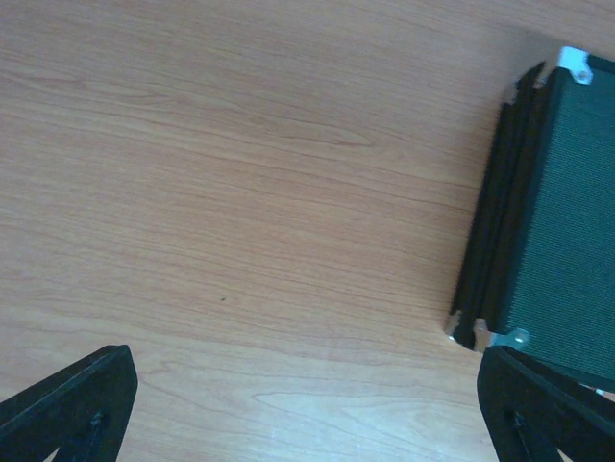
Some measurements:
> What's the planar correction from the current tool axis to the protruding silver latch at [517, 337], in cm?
right by 12.6 cm, down by 7.9 cm
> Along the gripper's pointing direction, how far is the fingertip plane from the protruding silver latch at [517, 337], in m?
around 0.105 m
